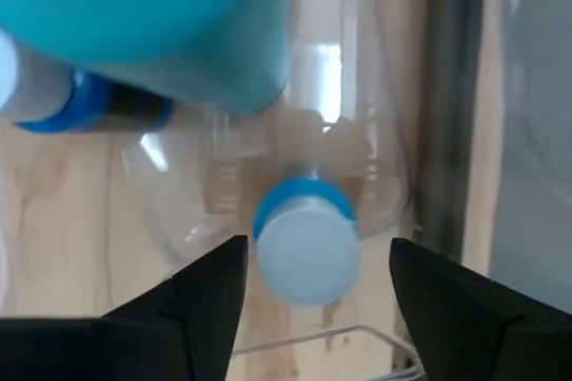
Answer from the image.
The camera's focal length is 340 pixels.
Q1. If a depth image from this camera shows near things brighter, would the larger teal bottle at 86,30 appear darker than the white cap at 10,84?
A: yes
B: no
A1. B

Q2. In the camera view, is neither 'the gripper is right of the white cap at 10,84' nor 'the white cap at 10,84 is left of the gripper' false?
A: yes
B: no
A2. A

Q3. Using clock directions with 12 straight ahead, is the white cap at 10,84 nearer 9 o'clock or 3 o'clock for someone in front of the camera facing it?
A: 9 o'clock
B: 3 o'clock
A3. B

